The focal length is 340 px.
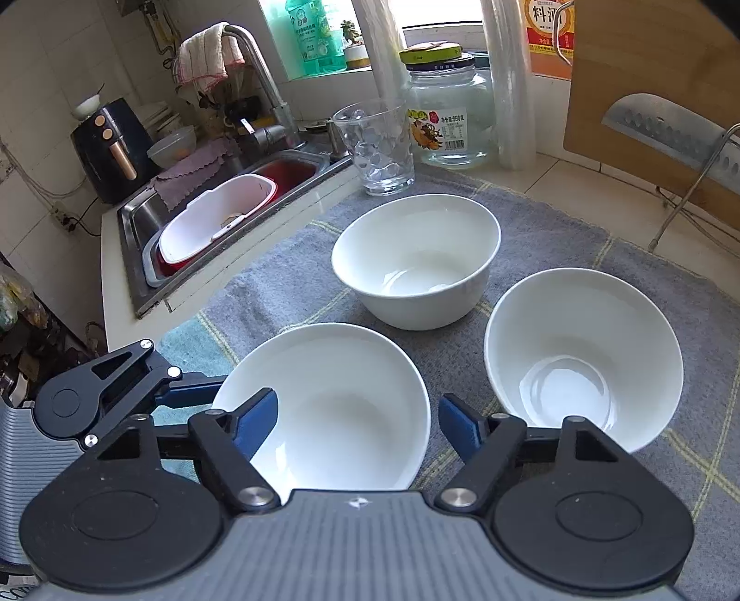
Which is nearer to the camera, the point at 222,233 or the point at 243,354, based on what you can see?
the point at 243,354

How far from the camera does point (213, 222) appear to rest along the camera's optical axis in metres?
0.568

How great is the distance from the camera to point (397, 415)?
144 mm

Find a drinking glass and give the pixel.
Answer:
[377, 148]

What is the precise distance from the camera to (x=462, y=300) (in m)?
0.197

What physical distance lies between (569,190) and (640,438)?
0.956 feet

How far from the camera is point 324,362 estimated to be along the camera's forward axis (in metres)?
0.167

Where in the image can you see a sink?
(138, 221)

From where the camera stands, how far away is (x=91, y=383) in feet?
0.459

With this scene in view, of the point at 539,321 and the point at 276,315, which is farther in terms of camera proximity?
the point at 276,315

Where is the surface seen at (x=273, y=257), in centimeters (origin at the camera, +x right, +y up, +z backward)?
(-8.4, 5.9, -33.3)

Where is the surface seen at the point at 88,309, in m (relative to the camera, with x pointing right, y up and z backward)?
(-1.488, 0.037, -1.476)

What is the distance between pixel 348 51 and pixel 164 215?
25.12 inches

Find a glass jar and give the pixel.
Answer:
(443, 111)

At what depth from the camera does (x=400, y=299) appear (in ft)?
0.613

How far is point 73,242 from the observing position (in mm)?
1257

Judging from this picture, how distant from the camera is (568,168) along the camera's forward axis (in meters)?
0.330

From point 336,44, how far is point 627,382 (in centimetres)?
72.5

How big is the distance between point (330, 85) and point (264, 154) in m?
0.196

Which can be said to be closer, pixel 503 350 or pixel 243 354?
pixel 503 350
